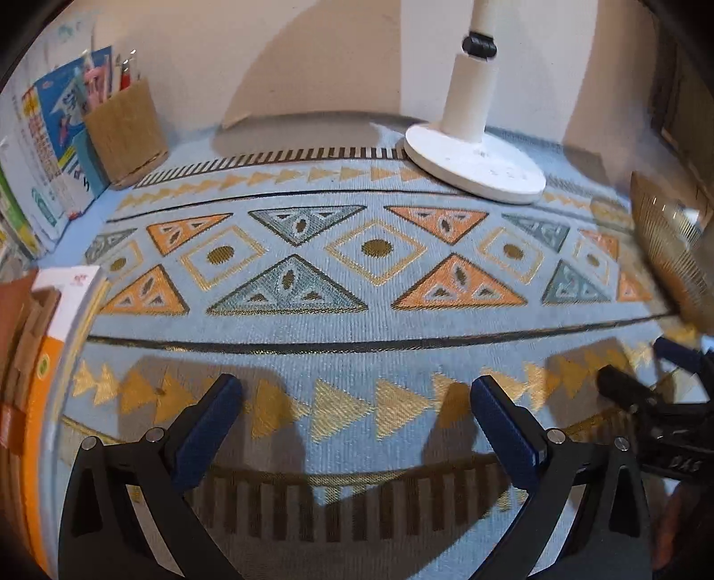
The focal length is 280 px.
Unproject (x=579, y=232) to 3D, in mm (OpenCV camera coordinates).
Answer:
(219, -64, 195)

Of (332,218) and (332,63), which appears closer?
(332,218)

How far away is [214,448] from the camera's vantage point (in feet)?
0.257

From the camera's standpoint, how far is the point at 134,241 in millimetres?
169

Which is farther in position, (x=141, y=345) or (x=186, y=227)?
(x=186, y=227)

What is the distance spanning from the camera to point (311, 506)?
84 mm

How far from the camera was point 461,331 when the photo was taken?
0.133 m

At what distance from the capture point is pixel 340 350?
0.412 ft

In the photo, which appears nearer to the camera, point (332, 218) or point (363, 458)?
point (363, 458)

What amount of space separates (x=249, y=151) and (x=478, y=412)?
0.997ft

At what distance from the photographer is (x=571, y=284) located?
0.156 metres

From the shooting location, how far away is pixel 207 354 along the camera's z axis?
0.121 meters

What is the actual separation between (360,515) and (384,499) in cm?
1.2

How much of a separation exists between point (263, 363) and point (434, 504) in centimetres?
9.9

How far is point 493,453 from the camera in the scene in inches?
3.80

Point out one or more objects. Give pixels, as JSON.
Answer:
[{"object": "woven pen holder", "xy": [125, 134]}]

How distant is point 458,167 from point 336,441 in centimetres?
22.2

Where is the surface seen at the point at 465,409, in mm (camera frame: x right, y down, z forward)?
(50, 50, 109)
